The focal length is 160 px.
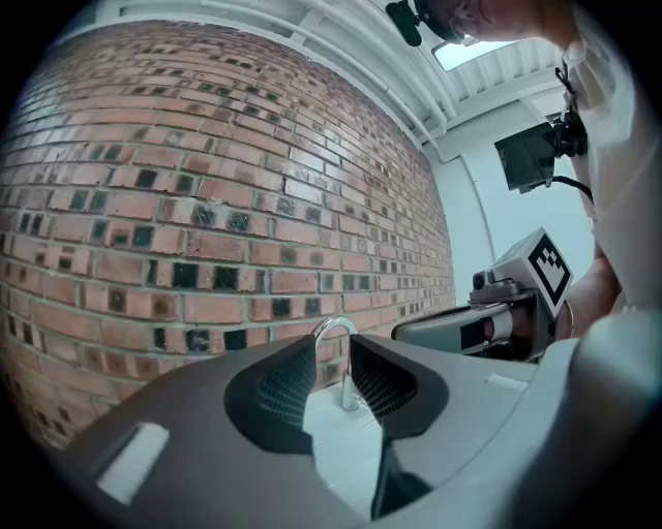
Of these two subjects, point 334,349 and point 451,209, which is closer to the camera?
point 334,349

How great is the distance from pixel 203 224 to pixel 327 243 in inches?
11.77

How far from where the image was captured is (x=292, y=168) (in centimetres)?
38.9

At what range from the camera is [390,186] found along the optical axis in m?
0.71

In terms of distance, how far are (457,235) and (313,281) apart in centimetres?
151.0

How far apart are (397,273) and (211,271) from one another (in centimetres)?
62.3

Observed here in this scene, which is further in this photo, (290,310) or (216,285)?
(290,310)

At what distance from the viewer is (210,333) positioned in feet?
0.78

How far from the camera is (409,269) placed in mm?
690

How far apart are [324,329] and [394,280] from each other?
1.368 feet

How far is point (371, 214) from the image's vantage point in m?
0.57

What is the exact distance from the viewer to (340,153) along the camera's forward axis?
52.3cm

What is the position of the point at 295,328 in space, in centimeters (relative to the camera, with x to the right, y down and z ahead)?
(-8.6, 15.5, 34.0)

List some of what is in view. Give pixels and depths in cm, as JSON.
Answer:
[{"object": "faucet", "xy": [349, 391], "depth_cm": 31.6}]

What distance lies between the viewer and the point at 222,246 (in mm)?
273

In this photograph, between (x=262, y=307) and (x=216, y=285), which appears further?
(x=262, y=307)

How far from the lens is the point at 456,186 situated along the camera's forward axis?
1225 mm

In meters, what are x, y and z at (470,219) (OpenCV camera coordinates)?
(1.270, -0.386, 1.145)
